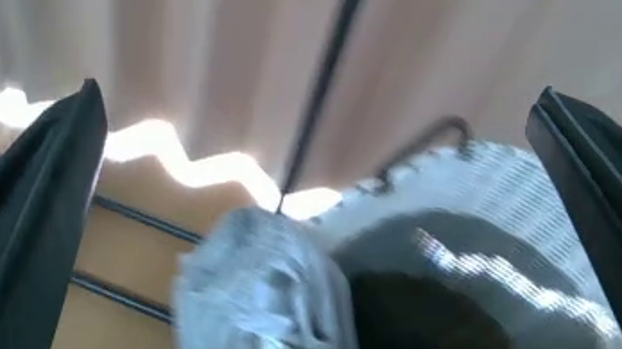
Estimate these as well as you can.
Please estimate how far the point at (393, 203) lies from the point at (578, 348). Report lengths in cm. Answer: 31.5 centimetres
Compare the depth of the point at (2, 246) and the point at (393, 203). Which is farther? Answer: The point at (393, 203)
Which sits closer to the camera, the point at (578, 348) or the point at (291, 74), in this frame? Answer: The point at (578, 348)
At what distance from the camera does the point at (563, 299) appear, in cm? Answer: 82.7 centimetres
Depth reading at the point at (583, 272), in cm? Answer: 80.2 centimetres
